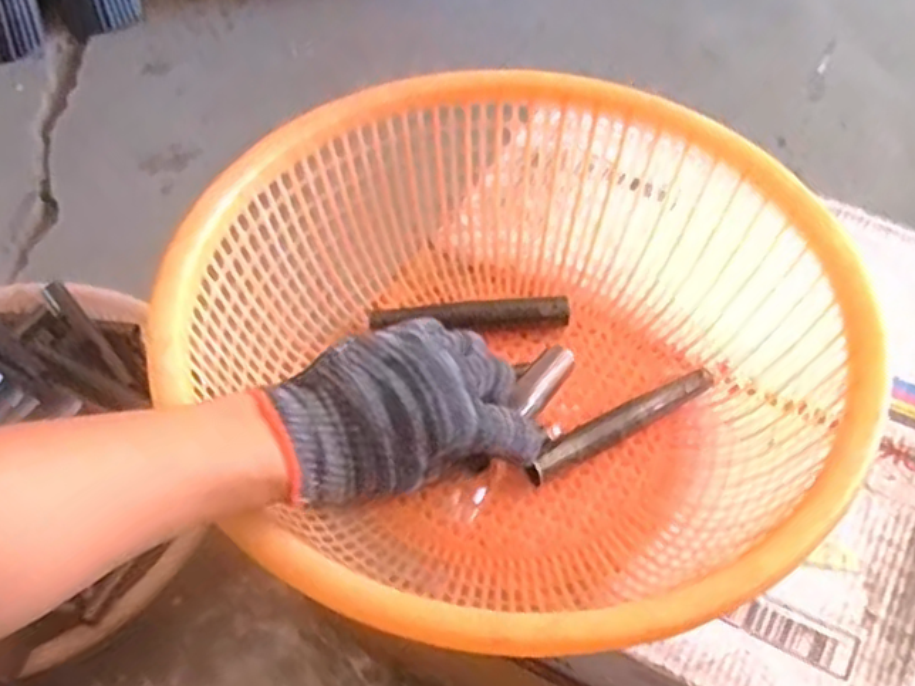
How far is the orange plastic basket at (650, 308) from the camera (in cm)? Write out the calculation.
Endpoints: (148, 376), (891, 376)
Actual size: about 47.0 cm
Size in the image = 891 - 148 = 743 px
Focal length: about 860 px
Depth = focal length * actual size / size in the image = 860 * 47.0 / 743 = 54.4 cm
